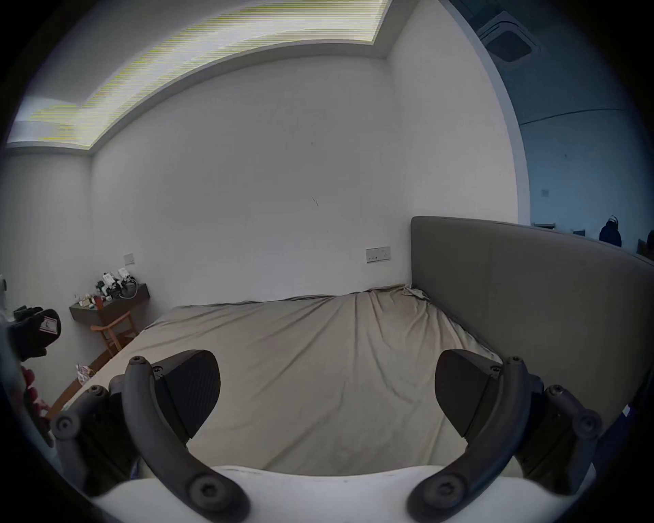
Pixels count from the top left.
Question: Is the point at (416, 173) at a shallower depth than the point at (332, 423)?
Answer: no

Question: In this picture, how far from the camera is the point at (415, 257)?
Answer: It's about 124.4 centimetres away.

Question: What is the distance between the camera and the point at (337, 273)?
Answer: Estimated at 133.2 centimetres.

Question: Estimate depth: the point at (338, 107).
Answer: Depth: 105.3 centimetres.

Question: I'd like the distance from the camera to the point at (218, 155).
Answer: 107.8 centimetres or so.

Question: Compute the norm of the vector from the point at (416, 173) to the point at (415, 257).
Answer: Straight line: 58.3 centimetres.

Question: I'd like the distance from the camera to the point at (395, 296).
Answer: Depth: 122.4 centimetres.

